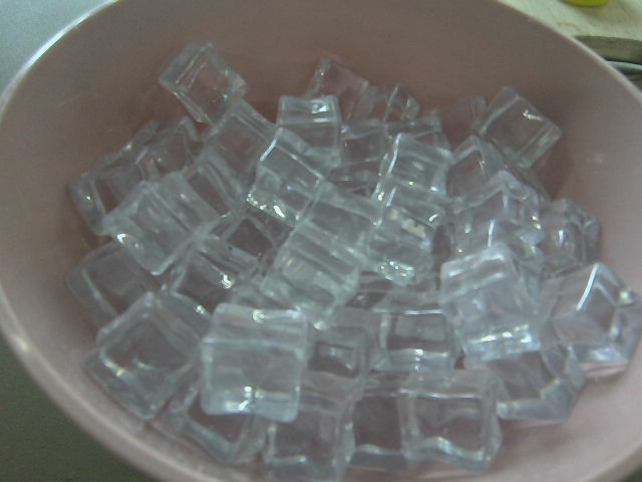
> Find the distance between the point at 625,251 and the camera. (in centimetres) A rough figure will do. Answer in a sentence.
The distance from the camera to the point at 625,251 is 16 centimeters.
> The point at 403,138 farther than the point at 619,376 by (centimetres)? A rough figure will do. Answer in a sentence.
The camera's distance to the point at 403,138 is greater than its distance to the point at 619,376 by 5 centimeters.
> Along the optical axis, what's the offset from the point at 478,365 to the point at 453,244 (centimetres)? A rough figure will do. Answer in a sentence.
The point at 453,244 is more remote from the camera than the point at 478,365 by 3 centimeters.
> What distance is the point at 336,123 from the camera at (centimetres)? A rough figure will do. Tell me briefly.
The depth of the point at 336,123 is 18 centimeters.
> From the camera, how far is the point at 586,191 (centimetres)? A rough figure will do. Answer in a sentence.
Seen from the camera, the point at 586,191 lies at a depth of 18 centimeters.
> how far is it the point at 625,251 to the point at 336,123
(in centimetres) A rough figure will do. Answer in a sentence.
The actual distance between the point at 625,251 and the point at 336,123 is close to 11 centimeters.
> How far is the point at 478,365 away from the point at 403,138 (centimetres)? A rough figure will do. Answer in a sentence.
The 3D distance between the point at 478,365 and the point at 403,138 comes to 9 centimeters.
